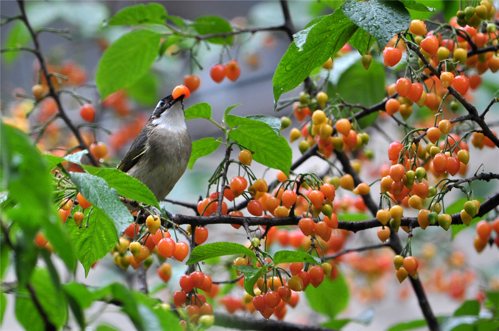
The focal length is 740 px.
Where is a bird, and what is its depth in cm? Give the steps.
Position in the image: (161, 148)
Opposite edges: (148, 187), (178, 96)
Apparent size = sqrt((178 - 148)**2 + (187 - 96)**2) = 96 px
Real size ~ 10.0 cm
Distance = focal length * real size / apparent size = 740 * 10.0 / 96 = 77.1 cm
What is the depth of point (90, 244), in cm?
54.2
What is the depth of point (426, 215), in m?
0.54
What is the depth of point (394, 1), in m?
0.52
